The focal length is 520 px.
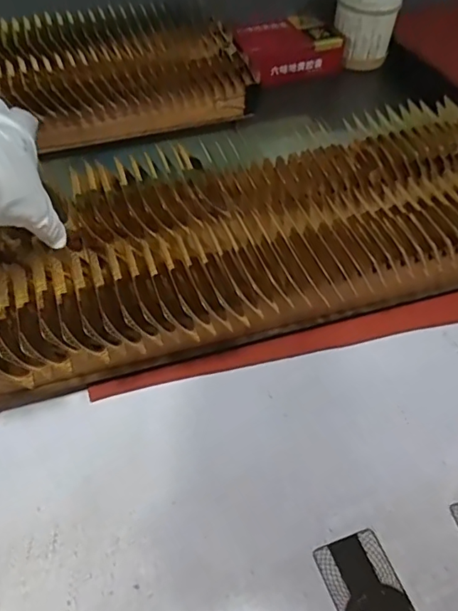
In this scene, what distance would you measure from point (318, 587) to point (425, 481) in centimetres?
12.0

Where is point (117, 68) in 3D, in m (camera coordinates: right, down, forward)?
(-0.125, -0.266, 0.581)

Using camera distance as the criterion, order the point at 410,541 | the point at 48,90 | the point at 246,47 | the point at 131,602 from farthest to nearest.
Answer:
the point at 246,47, the point at 48,90, the point at 410,541, the point at 131,602

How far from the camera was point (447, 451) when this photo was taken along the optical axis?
41.8cm

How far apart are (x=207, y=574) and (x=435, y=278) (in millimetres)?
306

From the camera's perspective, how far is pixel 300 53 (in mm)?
793

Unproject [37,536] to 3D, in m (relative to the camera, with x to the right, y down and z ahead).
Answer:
(-0.137, 0.165, 0.362)

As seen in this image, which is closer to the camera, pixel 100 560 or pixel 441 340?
pixel 100 560

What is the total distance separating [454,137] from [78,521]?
51.7 centimetres

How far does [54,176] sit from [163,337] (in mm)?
340

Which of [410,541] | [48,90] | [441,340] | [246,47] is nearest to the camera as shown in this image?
[410,541]

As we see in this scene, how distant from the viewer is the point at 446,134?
1.826 feet

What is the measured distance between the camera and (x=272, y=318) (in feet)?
1.389

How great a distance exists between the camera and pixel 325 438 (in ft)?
1.371

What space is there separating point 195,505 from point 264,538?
0.055 m

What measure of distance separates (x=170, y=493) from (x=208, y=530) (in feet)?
0.126

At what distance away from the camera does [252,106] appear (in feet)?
2.311

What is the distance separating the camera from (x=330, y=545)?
36.7cm

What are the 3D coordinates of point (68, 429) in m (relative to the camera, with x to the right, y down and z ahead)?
(-0.131, 0.101, 0.415)

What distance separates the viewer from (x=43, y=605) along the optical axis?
0.334 metres

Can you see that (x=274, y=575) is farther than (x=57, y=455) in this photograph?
No

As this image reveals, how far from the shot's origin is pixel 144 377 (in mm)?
442

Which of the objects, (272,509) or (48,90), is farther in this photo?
(48,90)
